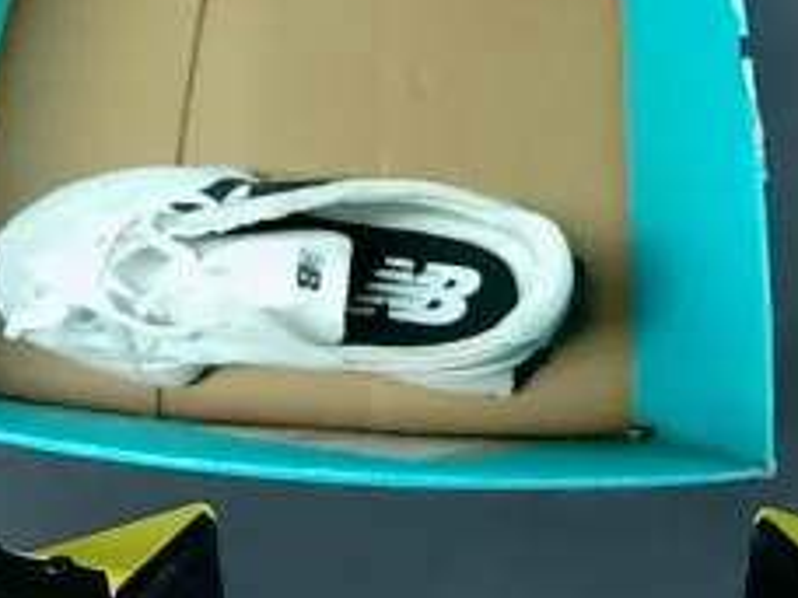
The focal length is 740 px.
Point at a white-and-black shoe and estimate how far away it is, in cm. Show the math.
Location: (285, 281)
Endpoints: (279, 368), (284, 186)
Span in the image = sqrt((284 - 279)^2 + (368 - 186)^2) = 182 px
Physical span: about 7.6 cm
Depth = focal length * physical span / span in the image = 740 * 7.6 / 182 = 30.9 cm
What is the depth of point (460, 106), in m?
0.406
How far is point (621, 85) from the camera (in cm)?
41.9
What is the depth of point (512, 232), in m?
0.310
